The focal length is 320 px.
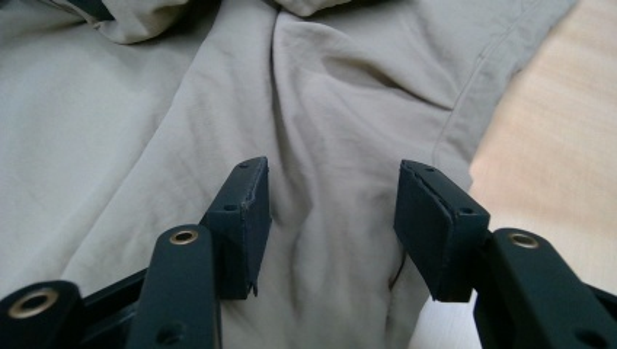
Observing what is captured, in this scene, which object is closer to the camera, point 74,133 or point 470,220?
point 470,220

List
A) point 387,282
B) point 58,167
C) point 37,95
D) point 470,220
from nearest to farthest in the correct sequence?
point 470,220 < point 387,282 < point 58,167 < point 37,95

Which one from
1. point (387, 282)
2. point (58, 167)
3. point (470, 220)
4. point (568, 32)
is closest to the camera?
point (470, 220)

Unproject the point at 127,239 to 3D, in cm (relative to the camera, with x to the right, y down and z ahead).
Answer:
(-5.5, 2.0, 9.5)

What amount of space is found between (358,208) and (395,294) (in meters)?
0.026

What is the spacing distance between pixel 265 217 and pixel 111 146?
0.070 m

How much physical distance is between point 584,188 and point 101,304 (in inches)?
6.13

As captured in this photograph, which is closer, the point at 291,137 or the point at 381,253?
the point at 381,253

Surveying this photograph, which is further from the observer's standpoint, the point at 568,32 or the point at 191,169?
the point at 568,32

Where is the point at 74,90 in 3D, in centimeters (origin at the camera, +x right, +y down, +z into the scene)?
(-9.9, -3.6, 13.4)

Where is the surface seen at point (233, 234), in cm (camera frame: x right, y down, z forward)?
(-1.6, 1.3, 7.0)

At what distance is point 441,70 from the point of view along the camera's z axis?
134 mm

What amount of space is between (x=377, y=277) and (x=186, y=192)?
0.065 meters

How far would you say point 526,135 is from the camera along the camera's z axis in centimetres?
13.0

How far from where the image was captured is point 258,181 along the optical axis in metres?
0.085

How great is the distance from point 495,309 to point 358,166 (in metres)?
0.056

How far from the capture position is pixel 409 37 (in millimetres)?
146

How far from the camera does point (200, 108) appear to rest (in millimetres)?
122

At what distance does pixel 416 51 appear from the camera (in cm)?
14.0

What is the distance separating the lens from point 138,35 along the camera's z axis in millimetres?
147

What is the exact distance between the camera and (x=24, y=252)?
9.4cm

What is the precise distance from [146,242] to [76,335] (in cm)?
4.4

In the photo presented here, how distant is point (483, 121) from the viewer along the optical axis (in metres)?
0.121
